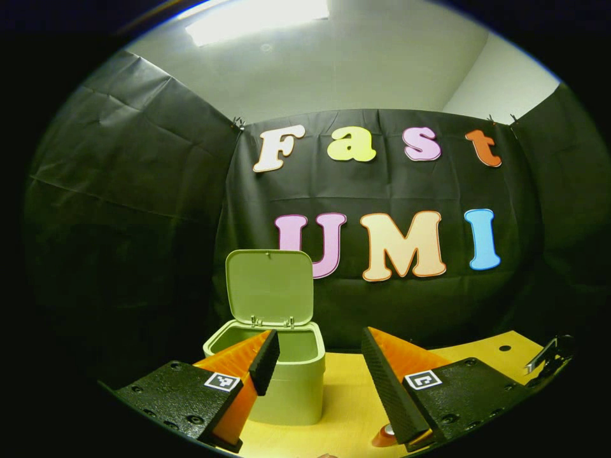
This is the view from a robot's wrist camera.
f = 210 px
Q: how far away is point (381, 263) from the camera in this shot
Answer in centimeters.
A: 71.6 cm
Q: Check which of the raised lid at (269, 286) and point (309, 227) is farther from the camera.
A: point (309, 227)
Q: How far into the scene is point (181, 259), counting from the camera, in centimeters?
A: 72.2 cm
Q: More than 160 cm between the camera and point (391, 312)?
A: no
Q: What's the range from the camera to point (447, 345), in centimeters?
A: 57.6 cm
